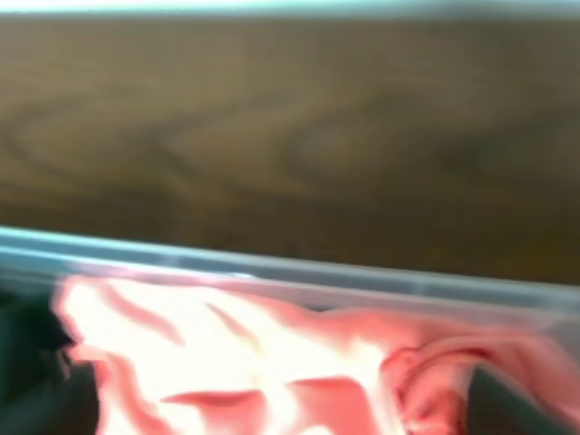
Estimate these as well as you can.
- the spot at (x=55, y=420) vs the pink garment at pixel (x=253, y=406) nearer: the spot at (x=55, y=420)
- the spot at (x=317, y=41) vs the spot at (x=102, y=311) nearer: the spot at (x=102, y=311)
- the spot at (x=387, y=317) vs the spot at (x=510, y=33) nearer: the spot at (x=387, y=317)
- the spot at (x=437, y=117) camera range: 32.1 cm
